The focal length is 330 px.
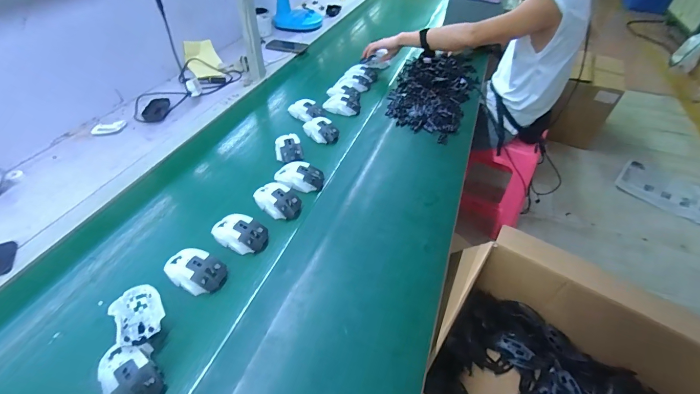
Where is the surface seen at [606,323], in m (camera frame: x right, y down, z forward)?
(0.496, 0.245, 0.631)

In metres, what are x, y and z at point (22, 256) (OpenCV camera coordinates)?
(-0.596, 0.108, 0.593)

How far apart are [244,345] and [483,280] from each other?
0.530 m

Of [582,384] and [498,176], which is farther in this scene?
[498,176]

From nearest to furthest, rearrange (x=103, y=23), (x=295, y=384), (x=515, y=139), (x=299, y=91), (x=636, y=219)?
(x=295, y=384) → (x=103, y=23) → (x=299, y=91) → (x=515, y=139) → (x=636, y=219)

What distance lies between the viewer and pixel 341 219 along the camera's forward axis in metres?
0.689

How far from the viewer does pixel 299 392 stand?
1.525 feet

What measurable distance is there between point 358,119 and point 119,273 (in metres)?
0.694

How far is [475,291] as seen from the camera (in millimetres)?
752

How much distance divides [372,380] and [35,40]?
39.51 inches

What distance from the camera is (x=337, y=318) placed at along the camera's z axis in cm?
54.6

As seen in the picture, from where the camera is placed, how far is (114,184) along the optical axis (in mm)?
724

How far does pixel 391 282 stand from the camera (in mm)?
601

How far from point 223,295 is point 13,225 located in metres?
0.466

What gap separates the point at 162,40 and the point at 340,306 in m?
0.925

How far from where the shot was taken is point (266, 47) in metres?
1.301

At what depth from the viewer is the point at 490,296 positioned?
0.751 metres

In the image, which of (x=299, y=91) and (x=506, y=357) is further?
(x=299, y=91)

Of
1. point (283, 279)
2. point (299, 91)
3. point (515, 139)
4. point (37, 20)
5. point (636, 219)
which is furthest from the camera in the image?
point (636, 219)

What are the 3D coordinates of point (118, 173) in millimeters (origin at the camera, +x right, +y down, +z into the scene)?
(-531, -54, 750)

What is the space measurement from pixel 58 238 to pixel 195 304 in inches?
12.97

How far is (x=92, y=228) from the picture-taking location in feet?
2.109
